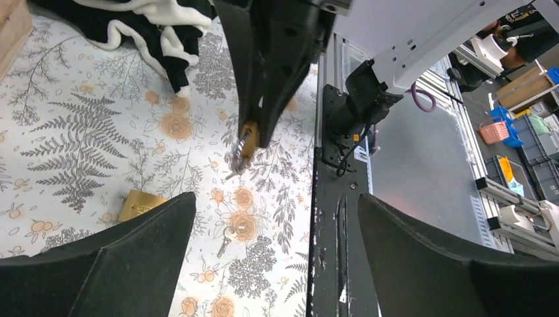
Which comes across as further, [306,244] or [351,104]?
[351,104]

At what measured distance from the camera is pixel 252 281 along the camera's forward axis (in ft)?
1.20

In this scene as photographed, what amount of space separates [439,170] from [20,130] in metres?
0.78

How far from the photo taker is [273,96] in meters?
0.20

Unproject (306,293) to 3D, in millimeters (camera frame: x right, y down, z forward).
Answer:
(35, 183, 392)

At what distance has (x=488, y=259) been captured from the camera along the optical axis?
0.06m

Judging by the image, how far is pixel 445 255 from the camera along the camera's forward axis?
0.07 meters

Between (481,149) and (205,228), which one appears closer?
(205,228)

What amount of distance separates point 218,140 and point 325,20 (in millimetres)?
284

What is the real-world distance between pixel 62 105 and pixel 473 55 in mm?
1423

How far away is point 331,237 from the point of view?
0.45 m

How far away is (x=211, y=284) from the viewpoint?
34.0 cm

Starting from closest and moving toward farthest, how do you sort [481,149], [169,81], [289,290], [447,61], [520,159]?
[289,290]
[169,81]
[447,61]
[481,149]
[520,159]

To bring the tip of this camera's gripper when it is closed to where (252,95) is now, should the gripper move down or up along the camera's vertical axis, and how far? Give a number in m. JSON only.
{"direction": "up", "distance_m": 0.066}

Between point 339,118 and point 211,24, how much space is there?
28.7cm

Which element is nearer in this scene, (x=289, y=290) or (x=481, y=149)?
(x=289, y=290)

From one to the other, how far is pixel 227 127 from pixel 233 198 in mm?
119

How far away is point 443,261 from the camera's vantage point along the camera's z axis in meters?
0.07

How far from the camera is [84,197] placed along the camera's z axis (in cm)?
31.5

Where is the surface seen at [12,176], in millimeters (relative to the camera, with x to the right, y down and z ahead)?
(-280, 16, 293)

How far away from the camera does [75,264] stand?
0.205 ft

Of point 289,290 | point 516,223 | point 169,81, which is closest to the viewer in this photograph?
point 289,290

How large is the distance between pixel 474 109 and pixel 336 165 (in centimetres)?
338.8

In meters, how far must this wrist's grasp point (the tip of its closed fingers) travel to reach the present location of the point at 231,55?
0.10

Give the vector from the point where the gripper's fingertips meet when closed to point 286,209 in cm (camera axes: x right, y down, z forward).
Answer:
(1.1, 5.5, 28.7)

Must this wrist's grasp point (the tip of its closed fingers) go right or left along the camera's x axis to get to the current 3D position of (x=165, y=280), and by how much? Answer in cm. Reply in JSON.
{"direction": "left", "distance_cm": 4.4}

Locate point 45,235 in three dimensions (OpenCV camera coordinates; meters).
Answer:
(-0.240, 0.075, 0.286)
